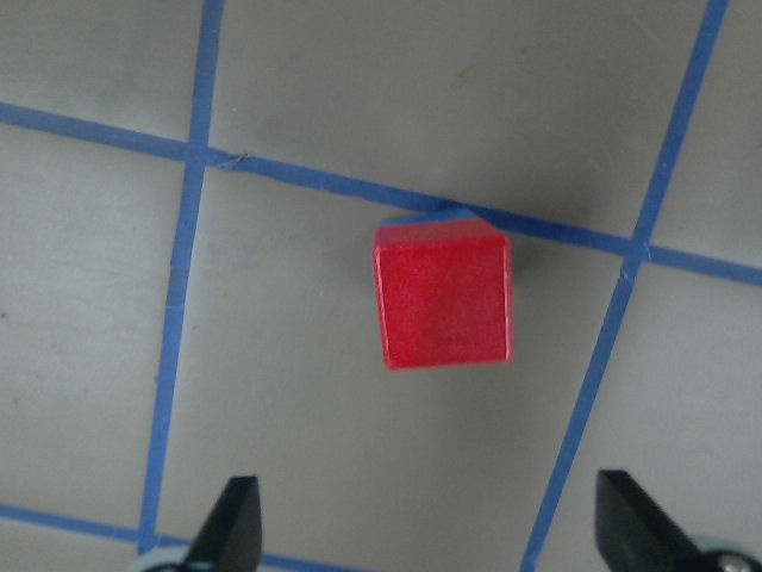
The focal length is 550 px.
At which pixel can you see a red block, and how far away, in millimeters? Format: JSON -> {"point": [443, 299], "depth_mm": 201}
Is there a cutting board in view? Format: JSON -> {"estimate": false}
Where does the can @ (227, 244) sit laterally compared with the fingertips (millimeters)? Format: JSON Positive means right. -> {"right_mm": null}
